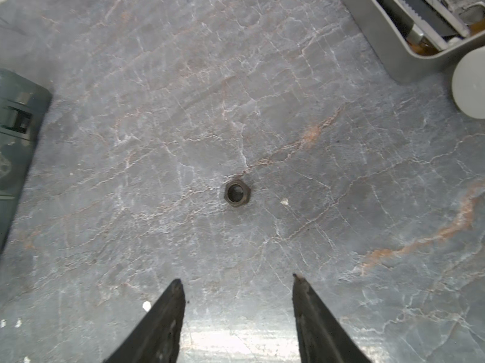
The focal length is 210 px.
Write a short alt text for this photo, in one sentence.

A dark hex nut lies on a grey marbled surface in front of two black gripper fingers.

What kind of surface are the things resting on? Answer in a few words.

A grey marble-patterned surface

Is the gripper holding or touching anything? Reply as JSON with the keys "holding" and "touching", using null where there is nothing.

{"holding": null, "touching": null}

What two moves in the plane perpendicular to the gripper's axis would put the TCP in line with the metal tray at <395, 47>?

It needs 0.115 metres to the right and 0.097 metres up.

